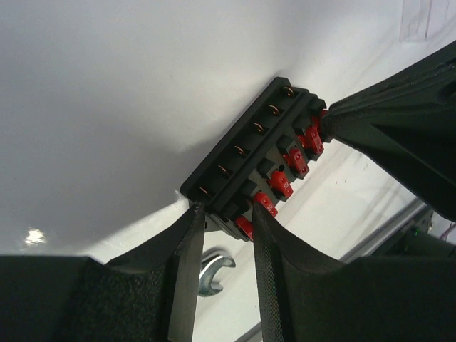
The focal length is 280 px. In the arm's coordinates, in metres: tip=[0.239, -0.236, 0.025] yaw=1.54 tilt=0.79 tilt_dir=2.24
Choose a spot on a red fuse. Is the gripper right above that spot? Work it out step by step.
Red fuse: at (260, 197)
Spot straight below the gripper: (216, 205)
Offset right in the image ≈ 0.015 m
Offset up in the image ≈ 0.007 m
Image right, in the arm's axes = (cos(yaw), sin(yaw)) = (cos(1.54), sin(1.54)) = (0.031, 1.000)
Image up, in the arm's axes = (-sin(yaw), cos(yaw)) = (-1.000, 0.031)
Move = offset right · image right + offset up · image up = 0.015 · (0.031, 1.000) + 0.007 · (-1.000, 0.031) = (-0.007, 0.015) m
Goal = tip + move = (0.239, -0.236) + (-0.007, 0.015) = (0.232, -0.221) m
Length of the move = √((-0.007)² + 0.015²) = 0.017 m
Lined up (within 0.02 m)? 0.017 < 0.02, so yes
